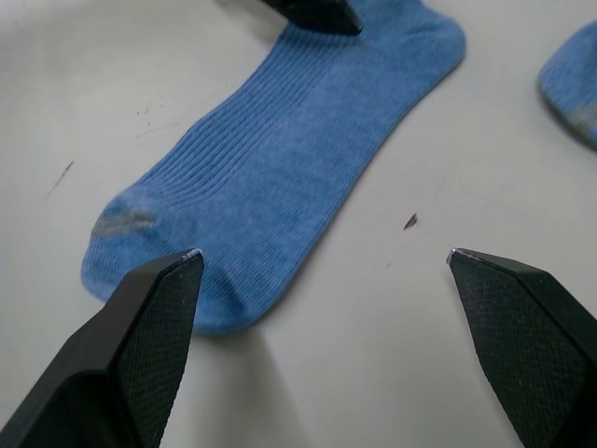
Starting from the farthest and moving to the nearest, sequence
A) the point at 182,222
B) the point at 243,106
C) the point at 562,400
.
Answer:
the point at 243,106 → the point at 182,222 → the point at 562,400

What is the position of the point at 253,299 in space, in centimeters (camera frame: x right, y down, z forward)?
(-1.4, 2.4, 11.2)

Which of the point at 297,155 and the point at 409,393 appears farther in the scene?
the point at 297,155

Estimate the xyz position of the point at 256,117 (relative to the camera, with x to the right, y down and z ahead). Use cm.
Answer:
(-1.8, -4.5, 15.6)

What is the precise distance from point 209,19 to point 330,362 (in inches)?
8.15

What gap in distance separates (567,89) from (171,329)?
0.554 feet

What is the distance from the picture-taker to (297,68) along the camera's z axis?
0.566 feet

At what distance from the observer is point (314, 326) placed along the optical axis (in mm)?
110

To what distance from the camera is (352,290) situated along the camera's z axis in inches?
4.50

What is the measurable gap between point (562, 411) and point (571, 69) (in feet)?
0.48

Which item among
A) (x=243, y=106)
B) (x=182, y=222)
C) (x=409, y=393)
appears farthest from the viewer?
(x=243, y=106)

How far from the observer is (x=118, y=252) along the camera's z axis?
124 mm

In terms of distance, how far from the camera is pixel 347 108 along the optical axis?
0.15m

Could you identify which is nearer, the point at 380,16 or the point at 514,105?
the point at 514,105

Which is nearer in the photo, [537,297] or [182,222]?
[537,297]

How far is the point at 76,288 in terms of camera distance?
0.410 ft

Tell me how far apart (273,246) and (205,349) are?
0.123 feet

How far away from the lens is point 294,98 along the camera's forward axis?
160mm

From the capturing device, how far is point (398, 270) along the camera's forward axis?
116 millimetres

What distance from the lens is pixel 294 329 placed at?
0.11 metres

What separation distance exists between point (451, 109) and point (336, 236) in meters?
0.08

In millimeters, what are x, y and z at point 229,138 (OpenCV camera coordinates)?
(-28, -34, 151)

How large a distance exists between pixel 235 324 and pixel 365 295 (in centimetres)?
4.1
